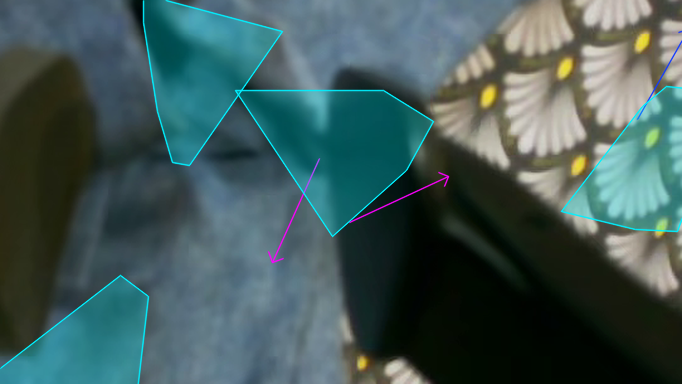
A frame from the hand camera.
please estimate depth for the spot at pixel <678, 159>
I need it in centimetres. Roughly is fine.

Its depth is about 23 centimetres.

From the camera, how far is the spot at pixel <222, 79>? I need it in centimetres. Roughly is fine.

Close to 15 centimetres.

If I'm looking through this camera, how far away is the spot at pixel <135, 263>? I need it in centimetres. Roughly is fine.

Estimated at 15 centimetres.

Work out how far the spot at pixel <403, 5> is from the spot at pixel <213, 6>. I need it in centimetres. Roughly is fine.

It comes to 5 centimetres.

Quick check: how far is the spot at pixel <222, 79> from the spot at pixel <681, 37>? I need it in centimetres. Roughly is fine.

Just about 15 centimetres.

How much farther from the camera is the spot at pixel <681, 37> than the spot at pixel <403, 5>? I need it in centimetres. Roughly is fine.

By about 6 centimetres.

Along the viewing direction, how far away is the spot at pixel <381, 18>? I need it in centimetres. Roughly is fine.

I'd say 16 centimetres.

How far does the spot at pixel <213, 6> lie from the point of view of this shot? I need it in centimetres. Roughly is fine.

I'd say 13 centimetres.

